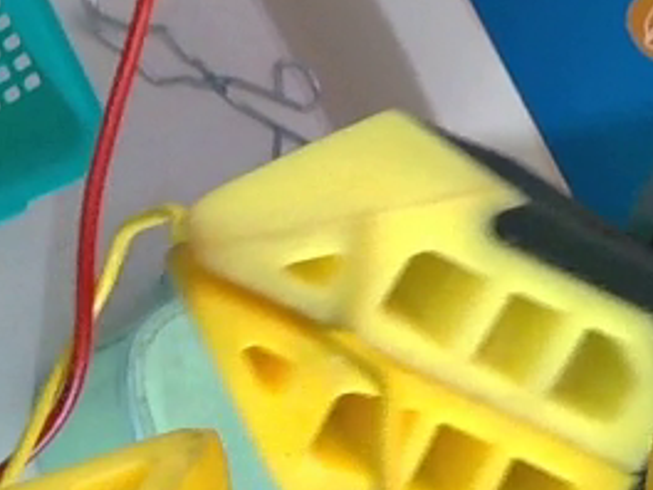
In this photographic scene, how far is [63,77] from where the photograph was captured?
46.5cm

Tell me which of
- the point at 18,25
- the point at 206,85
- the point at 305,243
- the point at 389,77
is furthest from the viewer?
the point at 389,77

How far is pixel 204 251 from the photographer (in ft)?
0.377

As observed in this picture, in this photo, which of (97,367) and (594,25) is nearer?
(97,367)

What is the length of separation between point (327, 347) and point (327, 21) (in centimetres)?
73.0

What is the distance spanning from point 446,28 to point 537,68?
82mm

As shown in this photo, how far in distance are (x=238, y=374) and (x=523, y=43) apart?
26.10 inches

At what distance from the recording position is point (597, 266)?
11.6 centimetres

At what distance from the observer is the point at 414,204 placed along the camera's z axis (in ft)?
0.371

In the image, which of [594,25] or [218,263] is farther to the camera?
[594,25]

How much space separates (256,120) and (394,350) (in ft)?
2.002

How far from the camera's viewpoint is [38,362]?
1.748 ft

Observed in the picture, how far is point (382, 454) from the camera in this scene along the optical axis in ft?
0.393

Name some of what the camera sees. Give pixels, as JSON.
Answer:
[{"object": "red cable", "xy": [95, 186]}]

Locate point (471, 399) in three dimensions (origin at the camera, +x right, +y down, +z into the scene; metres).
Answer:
(0.018, 0.019, 0.120)

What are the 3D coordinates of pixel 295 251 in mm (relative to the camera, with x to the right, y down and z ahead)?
(-3, 1, 114)

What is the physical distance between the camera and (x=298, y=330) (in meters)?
0.116

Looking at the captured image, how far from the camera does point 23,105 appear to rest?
475 millimetres
